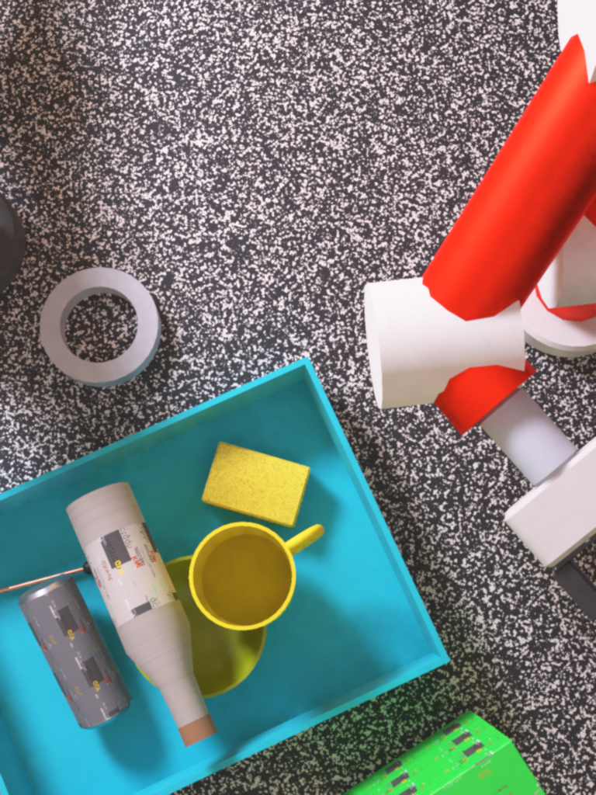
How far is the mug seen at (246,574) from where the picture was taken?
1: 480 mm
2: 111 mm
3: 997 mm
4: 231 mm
3
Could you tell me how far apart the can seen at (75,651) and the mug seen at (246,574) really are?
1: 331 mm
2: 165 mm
2
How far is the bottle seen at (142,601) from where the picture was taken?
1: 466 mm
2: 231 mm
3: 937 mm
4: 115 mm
3
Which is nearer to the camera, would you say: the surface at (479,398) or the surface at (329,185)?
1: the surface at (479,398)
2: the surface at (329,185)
1
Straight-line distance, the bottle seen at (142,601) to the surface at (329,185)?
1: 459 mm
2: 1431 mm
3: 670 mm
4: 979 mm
1
